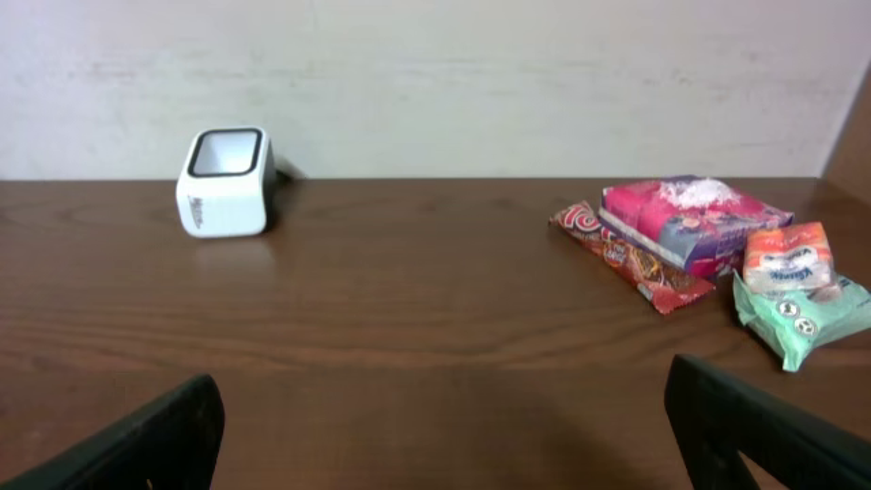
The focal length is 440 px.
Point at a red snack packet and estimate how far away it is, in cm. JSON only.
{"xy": [670, 287], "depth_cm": 37.3}
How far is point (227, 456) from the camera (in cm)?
26.2
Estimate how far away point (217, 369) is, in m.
0.320
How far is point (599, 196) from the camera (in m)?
0.568
